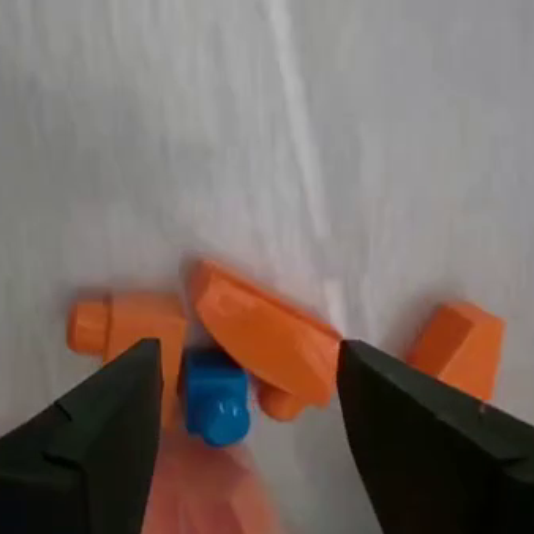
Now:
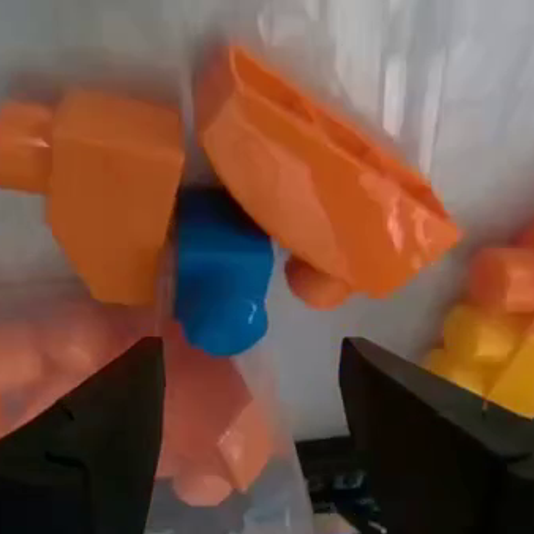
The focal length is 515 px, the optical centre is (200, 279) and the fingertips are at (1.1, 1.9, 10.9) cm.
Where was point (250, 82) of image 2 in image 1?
[220, 277]
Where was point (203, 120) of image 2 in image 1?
[195, 300]
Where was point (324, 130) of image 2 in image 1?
[266, 301]
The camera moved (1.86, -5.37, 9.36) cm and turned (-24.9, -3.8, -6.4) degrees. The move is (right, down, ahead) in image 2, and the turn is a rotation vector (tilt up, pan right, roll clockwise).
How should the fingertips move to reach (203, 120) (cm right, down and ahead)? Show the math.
In image 1: (195, 300)
Lens distortion: small
Corrected for the turn = (195, 300) rotated by (24.9, 3.8, 6.4) degrees = (242, 67)
Disparity in y = 67 - 120 = -53 px
Pixels from centre = 67 - 279 = -212 px
Depth = (focal length × move down - pixels from centre × move ahead) / disparity = (515 × (-5.37) - (-212) × 9.36) / (-53) = (-2765.55 - (-1984.32)) / (-53) = -781.23 / (-53) = 14.7 cm
Right of the camera = (x - centre x) × depth / focal length = (203 - 200) × 14.7 / 515 = 0.1 cm
Down from the camera = (y - centre y) × depth / focal length = (120 - 279) × 14.7 / 515 = -4.5 cm
Offset = (right, down, depth) - fingertips = (0.1, -4.5, 14.7) - (1.1, 1.9, 10.9) = (-1.0, -6.4, 3.8) cm
Between the fingers? no
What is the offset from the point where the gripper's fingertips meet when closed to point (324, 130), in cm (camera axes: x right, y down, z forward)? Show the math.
In image 1: (266, 301)
Lens distortion: small
Corrected for the turn = (266, 301) rotated by (24.9, 3.8, 6.4) degrees = (318, 76)
Disparity in y = 76 - 130 = -54 px
Pixels from centre = 76 - 279 = -203 px
Depth = (focal length × move down - pixels from centre × move ahead) / disparity = (515 × (-5.37) - (-203) × 9.36) / (-54) = (-2765.55 - (-1900.08)) / (-54) = -865.47 / (-54) = 16.0 cm
Right of the camera = (x - centre x) × depth / focal length = (324 - 200) × 16.0 / 515 = 3.9 cm
Down from the camera = (y - centre y) × depth / focal length = (130 - 279) × 16.0 / 515 = -4.6 cm
Offset = (right, down, depth) - fingertips = (3.9, -4.6, 16.0) - (1.1, 1.9, 10.9) = (2.8, -6.5, 5.1) cm
Between the fingers? no
